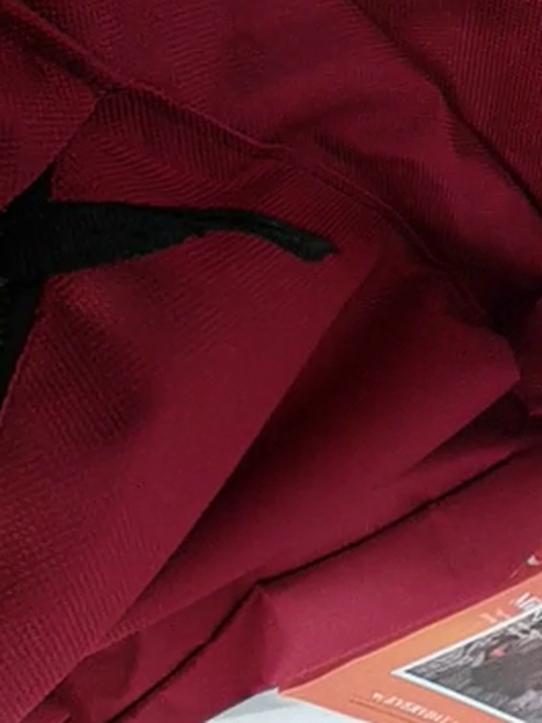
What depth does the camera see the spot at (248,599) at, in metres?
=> approx. 0.171 m
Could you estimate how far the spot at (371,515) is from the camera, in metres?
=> approx. 0.165 m
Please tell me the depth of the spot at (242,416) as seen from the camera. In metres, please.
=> approx. 0.120 m
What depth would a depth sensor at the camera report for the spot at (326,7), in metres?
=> approx. 0.121 m
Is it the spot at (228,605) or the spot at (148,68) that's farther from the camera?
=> the spot at (228,605)
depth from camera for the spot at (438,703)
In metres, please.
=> approx. 0.337 m
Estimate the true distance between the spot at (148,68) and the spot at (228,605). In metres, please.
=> approx. 0.129 m
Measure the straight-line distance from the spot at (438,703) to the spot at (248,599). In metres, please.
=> approx. 0.227 m
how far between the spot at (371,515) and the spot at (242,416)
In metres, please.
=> approx. 0.061 m
